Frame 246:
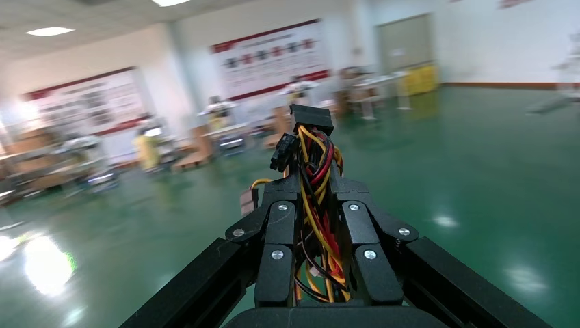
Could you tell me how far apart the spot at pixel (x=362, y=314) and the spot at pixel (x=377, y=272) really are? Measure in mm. 20 mm
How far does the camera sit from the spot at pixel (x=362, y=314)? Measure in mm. 65 mm
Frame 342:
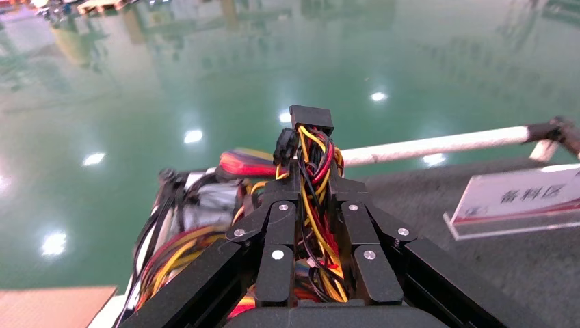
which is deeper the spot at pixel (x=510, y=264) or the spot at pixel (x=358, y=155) the spot at pixel (x=358, y=155)
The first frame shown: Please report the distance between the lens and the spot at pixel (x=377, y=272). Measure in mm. 83 mm
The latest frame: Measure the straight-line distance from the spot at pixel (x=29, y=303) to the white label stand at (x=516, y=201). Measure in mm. 671 mm
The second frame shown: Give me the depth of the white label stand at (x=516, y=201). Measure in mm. 419 mm
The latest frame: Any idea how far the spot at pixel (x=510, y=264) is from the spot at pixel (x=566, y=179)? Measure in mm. 140 mm
